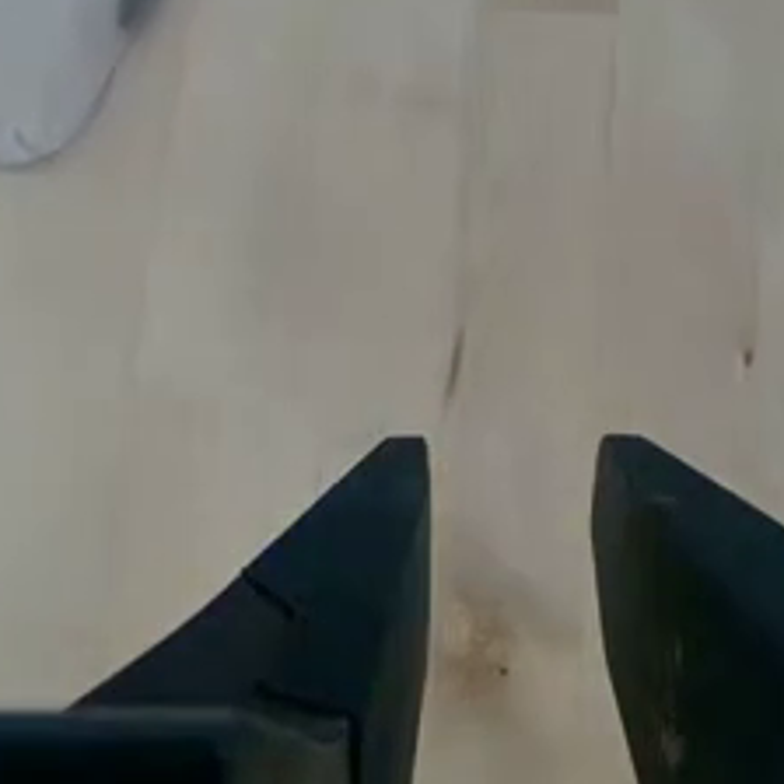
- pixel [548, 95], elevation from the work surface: 0cm.
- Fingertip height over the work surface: 23cm.
